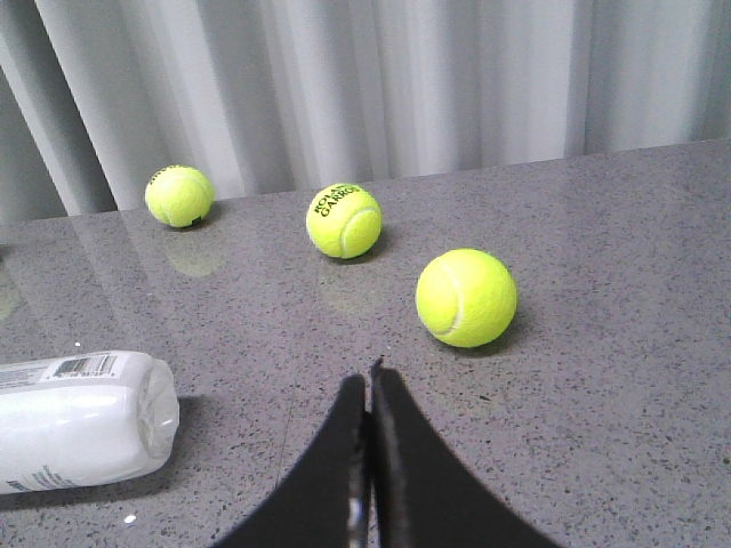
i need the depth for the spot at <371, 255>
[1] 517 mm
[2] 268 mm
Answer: 1
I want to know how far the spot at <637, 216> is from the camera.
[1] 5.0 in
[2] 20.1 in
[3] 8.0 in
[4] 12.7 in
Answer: 2
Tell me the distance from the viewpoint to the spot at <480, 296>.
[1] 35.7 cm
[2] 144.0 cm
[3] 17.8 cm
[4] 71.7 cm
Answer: 1
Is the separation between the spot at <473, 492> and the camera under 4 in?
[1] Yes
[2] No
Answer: 1
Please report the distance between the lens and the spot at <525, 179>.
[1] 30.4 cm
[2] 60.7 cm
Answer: 2
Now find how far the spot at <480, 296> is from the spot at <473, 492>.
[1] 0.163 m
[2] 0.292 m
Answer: 2
